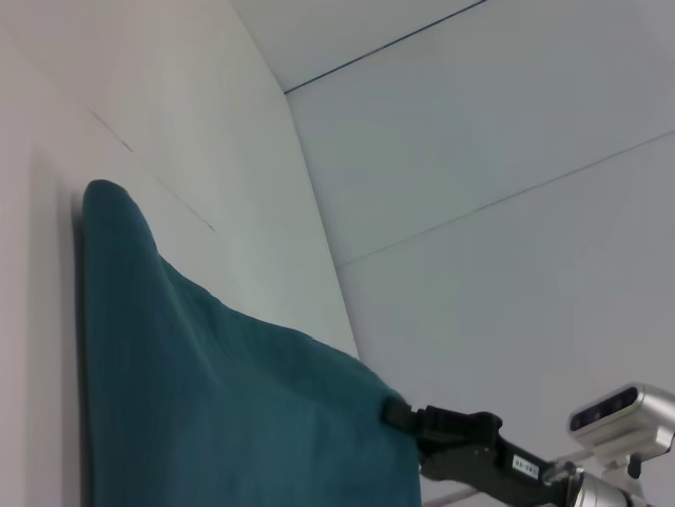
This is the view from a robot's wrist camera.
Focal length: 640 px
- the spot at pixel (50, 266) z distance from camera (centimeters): 29.7
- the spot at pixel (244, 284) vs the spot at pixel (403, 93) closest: spot at pixel (244, 284)
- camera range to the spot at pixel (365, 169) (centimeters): 105.6
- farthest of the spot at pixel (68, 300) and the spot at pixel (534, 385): spot at pixel (534, 385)
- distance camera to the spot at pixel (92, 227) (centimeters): 31.6
